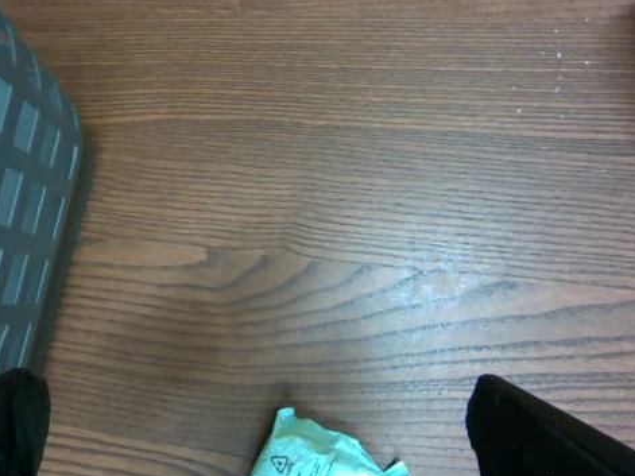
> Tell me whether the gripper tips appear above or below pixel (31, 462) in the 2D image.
Above.
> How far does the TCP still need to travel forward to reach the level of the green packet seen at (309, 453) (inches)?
About 3 in.
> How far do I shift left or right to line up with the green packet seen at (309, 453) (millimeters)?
Right: 29 mm.
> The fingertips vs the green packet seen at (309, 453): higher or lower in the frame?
Higher.
